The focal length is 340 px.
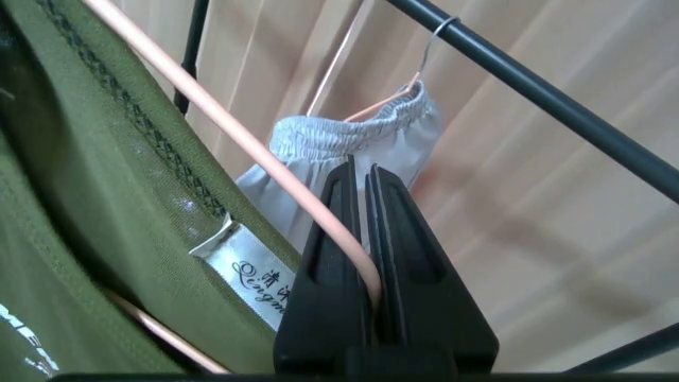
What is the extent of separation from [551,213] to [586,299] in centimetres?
19.7

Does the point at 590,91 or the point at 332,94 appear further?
the point at 332,94

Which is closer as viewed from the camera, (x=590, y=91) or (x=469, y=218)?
(x=590, y=91)

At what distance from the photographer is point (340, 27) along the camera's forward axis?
65.6 cm

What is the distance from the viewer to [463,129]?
0.644 m

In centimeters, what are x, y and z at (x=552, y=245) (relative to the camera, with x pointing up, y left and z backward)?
(-10.2, -41.5, -65.9)

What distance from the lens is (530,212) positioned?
65.2 cm

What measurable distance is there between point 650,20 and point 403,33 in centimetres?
34.2

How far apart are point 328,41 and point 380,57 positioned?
0.374 ft

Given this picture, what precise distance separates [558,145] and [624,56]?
0.152 m

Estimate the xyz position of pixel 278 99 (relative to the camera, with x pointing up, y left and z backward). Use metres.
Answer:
(0.221, 0.139, -0.815)

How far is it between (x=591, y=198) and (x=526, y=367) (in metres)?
0.479

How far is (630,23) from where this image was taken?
46.4cm

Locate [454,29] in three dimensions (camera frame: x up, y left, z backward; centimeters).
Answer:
(15.9, -11.4, -33.3)

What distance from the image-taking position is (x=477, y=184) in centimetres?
68.1

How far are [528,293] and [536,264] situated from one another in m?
0.076

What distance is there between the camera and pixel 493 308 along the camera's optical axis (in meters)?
0.785

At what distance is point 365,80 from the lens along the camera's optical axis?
27.04 inches

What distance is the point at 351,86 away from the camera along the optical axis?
2.322 feet

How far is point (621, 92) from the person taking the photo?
0.503m

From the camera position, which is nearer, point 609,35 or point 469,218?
point 609,35
